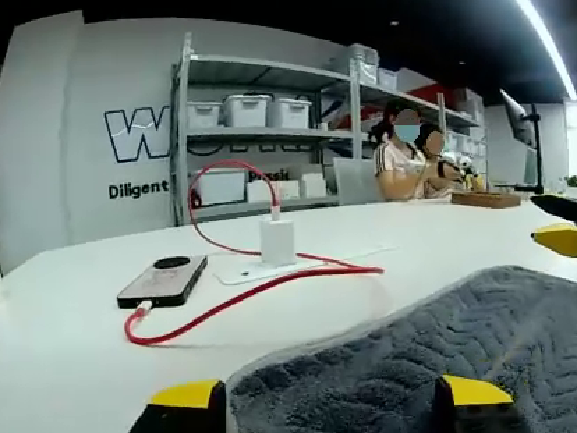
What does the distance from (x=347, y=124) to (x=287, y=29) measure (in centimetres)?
131.1

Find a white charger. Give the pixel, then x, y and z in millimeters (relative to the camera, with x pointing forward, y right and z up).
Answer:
(279, 242), at (372, -12, -33)

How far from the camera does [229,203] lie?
2.26 m

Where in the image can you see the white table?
(42, 352)

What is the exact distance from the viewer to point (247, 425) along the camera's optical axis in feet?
0.33

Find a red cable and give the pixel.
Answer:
[240,297]

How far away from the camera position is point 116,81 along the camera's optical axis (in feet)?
6.65

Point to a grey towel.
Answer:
(572,364)

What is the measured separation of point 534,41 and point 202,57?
3690mm

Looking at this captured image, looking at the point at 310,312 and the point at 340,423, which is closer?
the point at 340,423

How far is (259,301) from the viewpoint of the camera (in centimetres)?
26.6

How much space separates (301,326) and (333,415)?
11.1 cm

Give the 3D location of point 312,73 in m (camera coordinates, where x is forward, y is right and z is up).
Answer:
(2.283, 0.172, 1.223)

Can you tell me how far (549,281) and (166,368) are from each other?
1.114 ft

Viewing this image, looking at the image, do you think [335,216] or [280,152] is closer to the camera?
[335,216]

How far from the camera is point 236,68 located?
2.08 m

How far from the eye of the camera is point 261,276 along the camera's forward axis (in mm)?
337

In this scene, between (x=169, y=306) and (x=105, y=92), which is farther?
(x=105, y=92)

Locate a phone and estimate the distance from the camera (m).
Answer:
(160, 280), 0.311 m

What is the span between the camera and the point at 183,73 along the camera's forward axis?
68.74 inches

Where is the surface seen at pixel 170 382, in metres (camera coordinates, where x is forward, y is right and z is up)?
(0.147, -0.075, -0.096)

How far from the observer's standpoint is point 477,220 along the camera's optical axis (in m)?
0.69
